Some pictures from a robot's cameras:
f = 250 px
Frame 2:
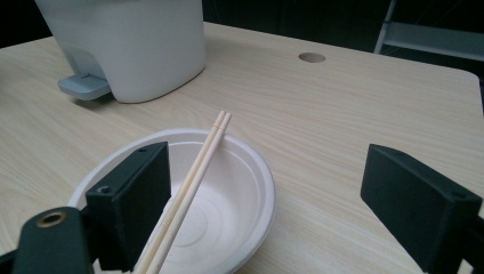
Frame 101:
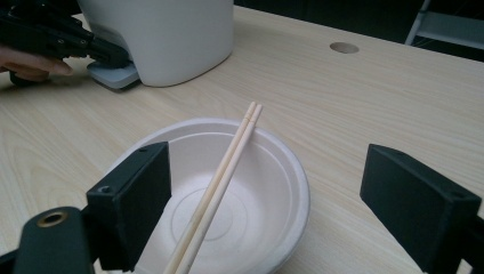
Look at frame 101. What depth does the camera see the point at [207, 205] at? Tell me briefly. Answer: Looks like 14.2 cm.
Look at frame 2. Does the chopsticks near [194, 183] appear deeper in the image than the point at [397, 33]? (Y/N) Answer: N
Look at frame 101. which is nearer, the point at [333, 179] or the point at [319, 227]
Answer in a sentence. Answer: The point at [319, 227] is nearer.
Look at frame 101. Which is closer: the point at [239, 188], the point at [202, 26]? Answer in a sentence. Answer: It looks like the point at [239, 188] is nearer.
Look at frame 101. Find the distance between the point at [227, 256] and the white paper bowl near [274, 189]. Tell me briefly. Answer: Approximately 5.6 cm.
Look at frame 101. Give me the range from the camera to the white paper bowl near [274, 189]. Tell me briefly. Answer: Somewhere near 18.3 cm.
